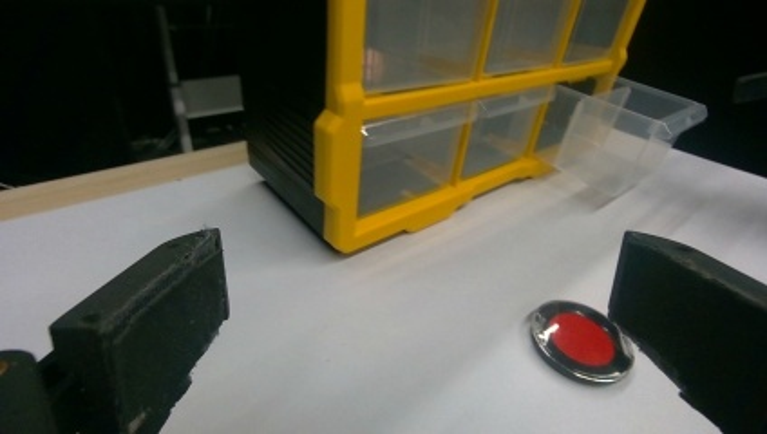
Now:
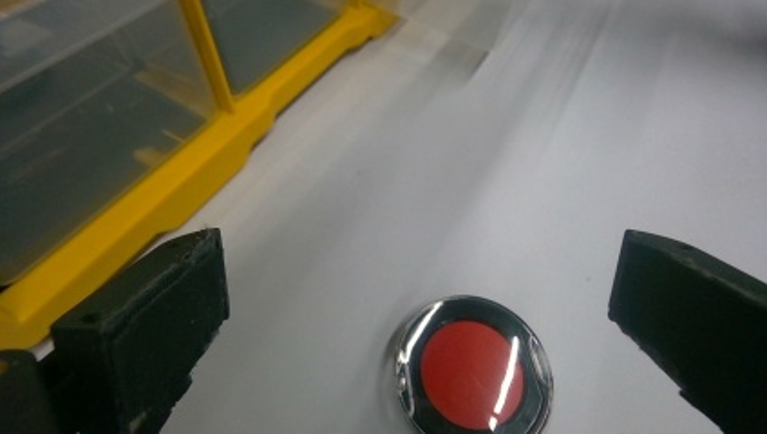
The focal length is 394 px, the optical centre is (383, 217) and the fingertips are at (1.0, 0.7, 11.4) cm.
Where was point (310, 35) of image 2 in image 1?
[499, 163]
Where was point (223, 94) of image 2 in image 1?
[455, 176]
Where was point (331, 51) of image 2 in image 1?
[509, 175]
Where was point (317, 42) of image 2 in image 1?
[502, 168]
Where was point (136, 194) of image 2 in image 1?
[398, 208]
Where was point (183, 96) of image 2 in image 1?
[429, 173]
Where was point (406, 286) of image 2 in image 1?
[538, 295]
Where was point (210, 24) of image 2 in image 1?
[468, 143]
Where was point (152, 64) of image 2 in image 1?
[417, 156]
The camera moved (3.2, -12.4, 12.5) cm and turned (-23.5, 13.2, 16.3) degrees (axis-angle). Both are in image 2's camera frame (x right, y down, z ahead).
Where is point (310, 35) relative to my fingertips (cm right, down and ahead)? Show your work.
Same point in image 1: (499, 163)
Lens distortion: small
With the camera's turn undone = (499, 163) rotated by (23.5, -13.2, -16.3) degrees = (369, -38)
Disparity in y = -38 - 35 = -73 px
Pixels from centre = -38 - 217 = -255 px
Depth = (focal length * move down - pixels from centre * move ahead) / disparity = (394 * (-12.4) - (-255) * 12.5) / (-73) = (-4885.6 - (-3187.5)) / (-73) = -1698.1 / (-73) = 23.3 cm
Right of the camera = (x - centre x) * depth / focal length = (310 - 383) * 23.3 / 394 = -4.3 cm
Down from the camera = (y - centre y) * depth / focal length = (35 - 217) * 23.3 / 394 = -10.8 cm
From the fingertips = (right, down, depth) - fingertips = (-4.3, -10.8, 23.3) - (1.0, 0.7, 11.4) = (-5.3, -11.5, 11.9) cm
Would the fingertips close on that exact spot? no
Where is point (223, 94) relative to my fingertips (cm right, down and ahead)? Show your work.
Same point in image 1: (455, 176)
Lens distortion: small
With the camera's turn undone = (455, 176) rotated by (23.5, -13.2, -16.3) degrees = (325, -11)
Disparity in y = -11 - 94 = -105 px
Pixels from centre = -11 - 217 = -228 px
Depth = (focal length * move down - pixels from centre * move ahead) / disparity = (394 * (-12.4) - (-228) * 12.5) / (-105) = (-4885.6 - (-2850)) / (-105) = -2035.6 / (-105) = 19.4 cm
Right of the camera = (x - centre x) * depth / focal length = (223 - 383) * 19.4 / 394 = -7.9 cm
Down from the camera = (y - centre y) * depth / focal length = (94 - 217) * 19.4 / 394 = -6.1 cm
From the fingertips = (right, down, depth) - fingertips = (-7.9, -6.1, 19.4) - (1.0, 0.7, 11.4) = (-8.9, -6.8, 8.0) cm
Would the fingertips close on that exact spot? no
